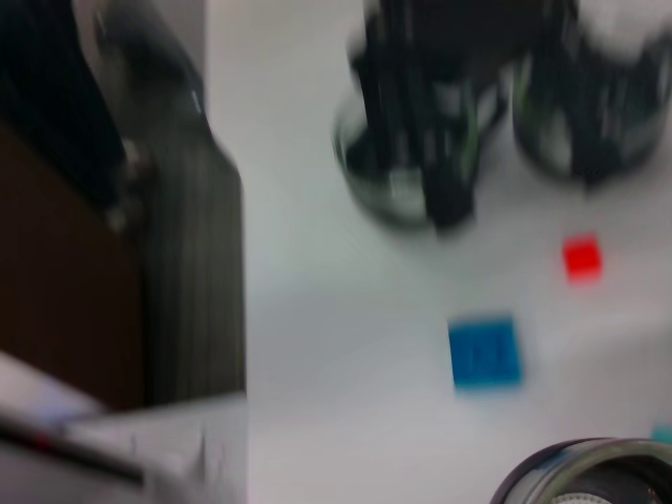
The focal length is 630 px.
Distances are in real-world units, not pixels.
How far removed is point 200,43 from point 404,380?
0.756 m

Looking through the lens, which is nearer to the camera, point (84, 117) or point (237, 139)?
point (237, 139)

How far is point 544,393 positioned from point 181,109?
4.453 feet

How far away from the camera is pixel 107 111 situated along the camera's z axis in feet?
4.280

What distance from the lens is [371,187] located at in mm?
323

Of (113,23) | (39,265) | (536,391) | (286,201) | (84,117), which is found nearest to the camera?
(536,391)

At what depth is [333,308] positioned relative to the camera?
35.6 centimetres

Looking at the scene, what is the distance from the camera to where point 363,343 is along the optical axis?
343 millimetres

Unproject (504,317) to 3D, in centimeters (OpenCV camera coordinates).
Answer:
(8.2, 3.2, 32.4)

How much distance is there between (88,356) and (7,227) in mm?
261

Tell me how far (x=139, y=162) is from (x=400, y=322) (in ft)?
3.915

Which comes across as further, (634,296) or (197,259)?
(197,259)

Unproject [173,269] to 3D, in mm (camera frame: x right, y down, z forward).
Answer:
(-352, 29, 1329)

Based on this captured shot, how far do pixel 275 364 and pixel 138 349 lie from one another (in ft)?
3.196

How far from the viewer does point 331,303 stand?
0.357 metres

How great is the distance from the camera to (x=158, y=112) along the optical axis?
1.524 m

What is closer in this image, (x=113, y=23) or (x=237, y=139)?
(x=237, y=139)

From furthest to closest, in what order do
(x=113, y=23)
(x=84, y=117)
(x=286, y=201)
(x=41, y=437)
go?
(x=113, y=23)
(x=84, y=117)
(x=41, y=437)
(x=286, y=201)

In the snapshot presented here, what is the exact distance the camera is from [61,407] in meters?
1.113

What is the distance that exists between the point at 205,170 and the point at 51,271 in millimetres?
468

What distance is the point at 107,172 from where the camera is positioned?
54.12 inches

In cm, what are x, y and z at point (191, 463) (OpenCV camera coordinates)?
(-20.3, 28.0, 85.9)

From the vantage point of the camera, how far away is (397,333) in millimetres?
340
